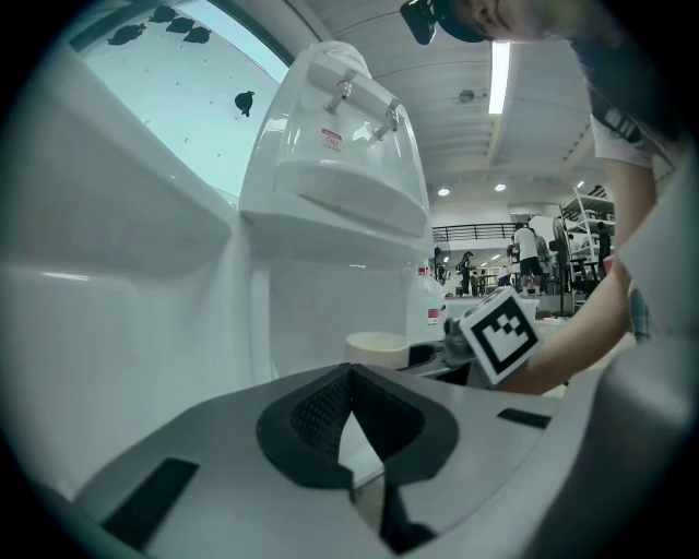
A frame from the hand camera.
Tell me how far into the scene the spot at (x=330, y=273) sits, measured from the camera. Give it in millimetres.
Roughly 224mm
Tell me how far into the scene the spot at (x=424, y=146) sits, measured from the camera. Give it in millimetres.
Roughly 2313mm
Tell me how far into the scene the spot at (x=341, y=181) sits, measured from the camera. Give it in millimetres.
Roughly 150mm
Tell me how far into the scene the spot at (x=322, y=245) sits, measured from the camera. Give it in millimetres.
Roughly 191mm
